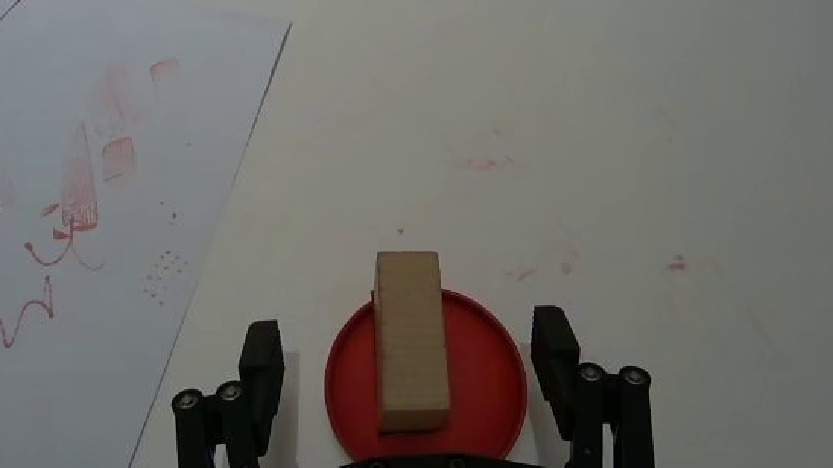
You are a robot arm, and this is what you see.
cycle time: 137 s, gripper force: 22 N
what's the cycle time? 137 s
I want the one farther from the camera, the white table at pixel (636, 41) or the item at pixel (408, 339). Return JSON. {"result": "white table"}
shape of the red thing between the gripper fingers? round, like a shallow disc
Give the true size of the item at pixel (408, 339) along its longest axis. Give it in inches. No need to be exact. Return JSON. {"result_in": 2}
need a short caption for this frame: Wooden block on a red dish between gripper fingers
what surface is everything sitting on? A pale, off-white flat surface with some reddish smudges on it.
